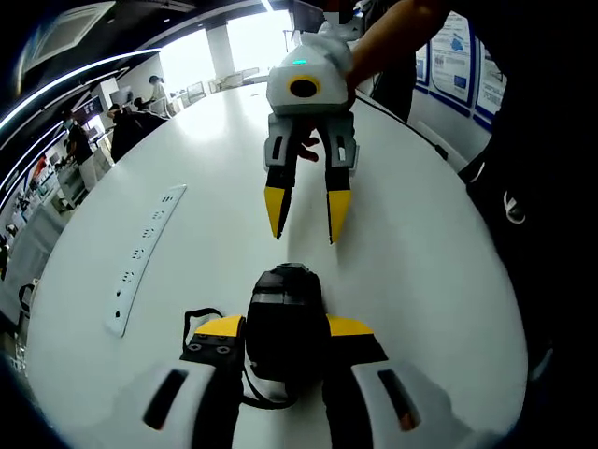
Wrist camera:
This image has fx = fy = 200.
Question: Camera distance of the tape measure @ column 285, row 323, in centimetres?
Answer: 9.3 centimetres or so.

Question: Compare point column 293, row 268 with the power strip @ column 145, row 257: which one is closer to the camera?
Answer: That's point column 293, row 268.

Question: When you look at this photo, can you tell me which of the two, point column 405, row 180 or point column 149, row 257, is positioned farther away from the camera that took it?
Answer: Looks like point column 405, row 180.

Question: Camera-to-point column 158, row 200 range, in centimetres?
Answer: Its depth is about 32.6 centimetres.

